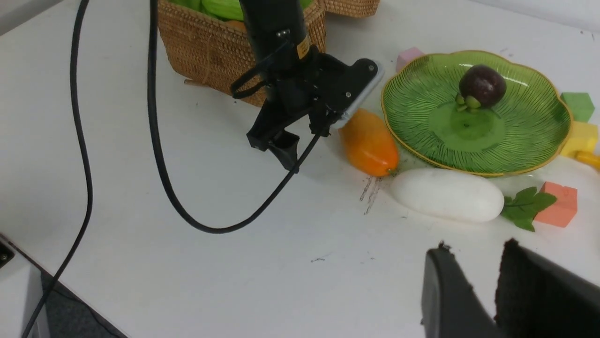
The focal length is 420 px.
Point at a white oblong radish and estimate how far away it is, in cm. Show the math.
Pixel: (446, 194)
Opposite edges: (392, 183), (503, 205)
Span in pixels = √((503 − 392)² + (205 − 183)²) = 113 px
Physical span ≈ 12.9 cm
Depth = focal length × physical span ÷ span in pixels = 420 × 12.9 ÷ 113 = 47.9 cm
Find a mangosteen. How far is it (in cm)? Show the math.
Pixel: (482, 85)
Opposite edges: (479, 64), (482, 107)
Span in pixels = √((482 − 479)² + (107 − 64)²) = 43 px
Physical span ≈ 5.9 cm
Depth = focal length × physical span ÷ span in pixels = 420 × 5.9 ÷ 43 = 57.6 cm
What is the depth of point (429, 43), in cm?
75.4
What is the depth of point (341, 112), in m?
0.411
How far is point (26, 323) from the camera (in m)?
0.497
